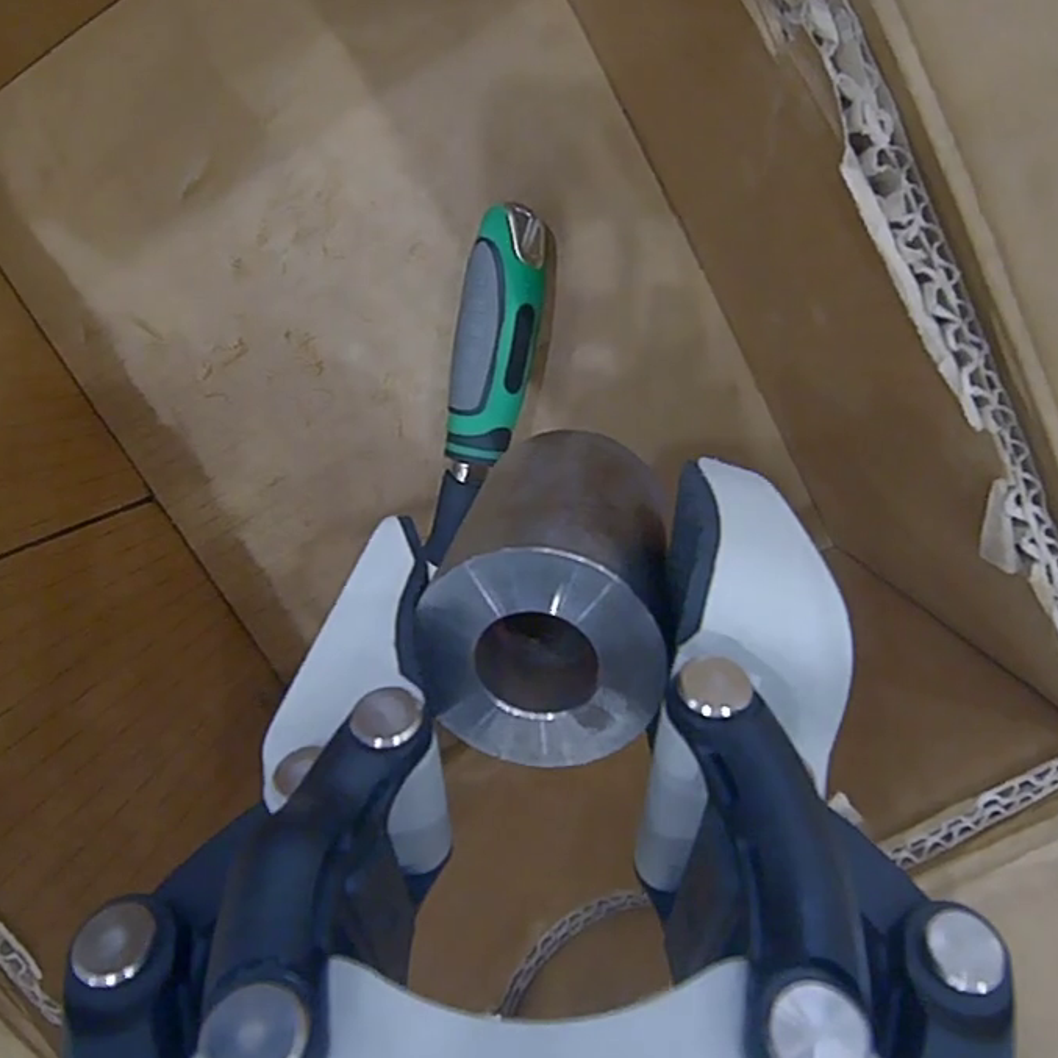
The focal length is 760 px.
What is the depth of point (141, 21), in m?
0.240
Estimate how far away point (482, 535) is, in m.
0.109
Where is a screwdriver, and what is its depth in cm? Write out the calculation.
Pixel: (500, 316)
Edge pixels: (450, 380), (525, 392)
Size in the image = sqrt((525 - 450)^2 + (392 - 380)^2) = 76 px
Real size: about 2.5 cm
Depth = focal length * real size / size in the image = 760 * 2.5 / 76 = 25.0 cm
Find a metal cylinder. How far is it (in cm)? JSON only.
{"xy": [541, 625], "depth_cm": 11.3}
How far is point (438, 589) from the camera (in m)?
0.103
